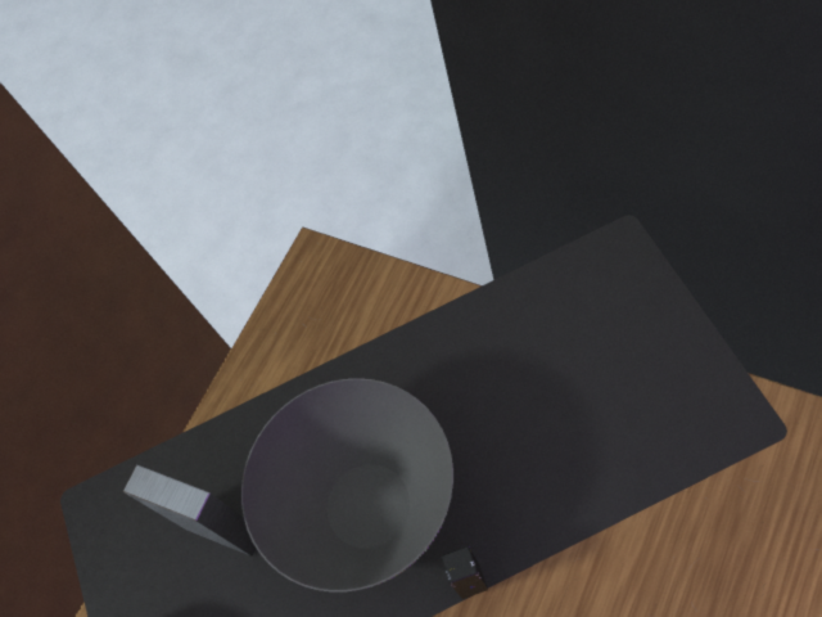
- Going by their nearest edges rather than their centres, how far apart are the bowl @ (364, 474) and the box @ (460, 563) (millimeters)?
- Approx. 10 millimeters.
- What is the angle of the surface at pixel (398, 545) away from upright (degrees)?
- Approx. 40°.
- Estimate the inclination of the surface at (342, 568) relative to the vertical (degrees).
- Approx. 36°.
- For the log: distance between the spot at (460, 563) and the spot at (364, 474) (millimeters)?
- Approx. 131 millimeters.
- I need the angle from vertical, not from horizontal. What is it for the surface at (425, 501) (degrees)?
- Approx. 38°.
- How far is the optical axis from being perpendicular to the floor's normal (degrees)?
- Approx. 61°.
